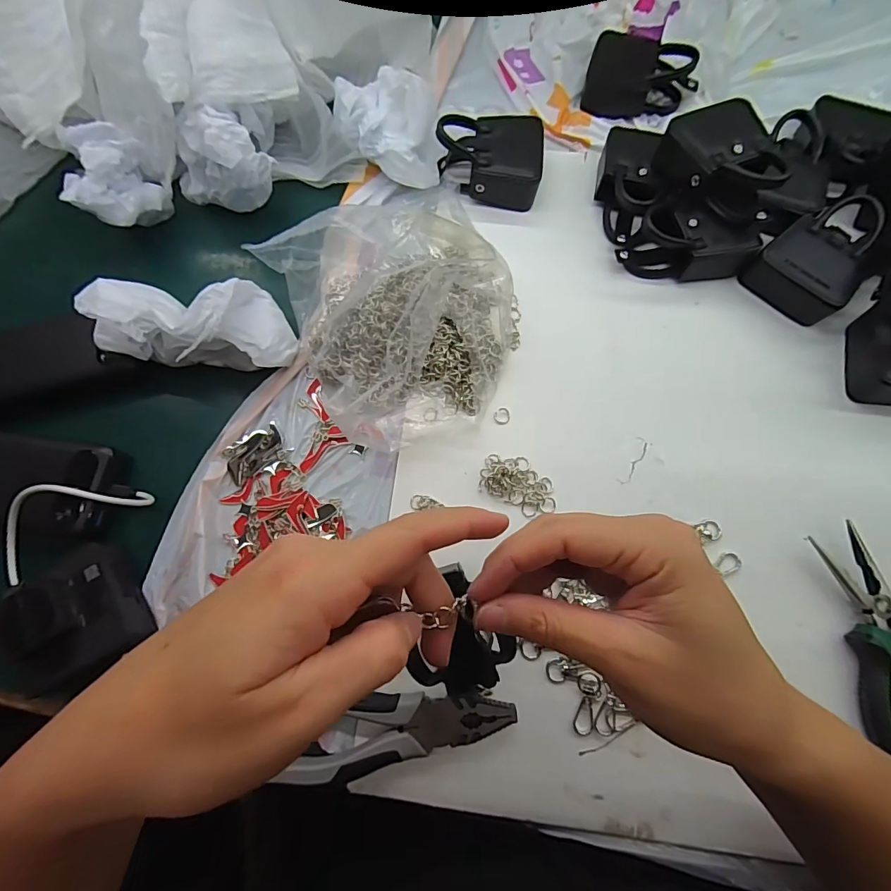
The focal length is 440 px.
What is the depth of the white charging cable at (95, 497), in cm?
30.2
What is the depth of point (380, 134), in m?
0.373
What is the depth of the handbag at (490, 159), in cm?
40.9
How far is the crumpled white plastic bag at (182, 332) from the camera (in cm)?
34.2
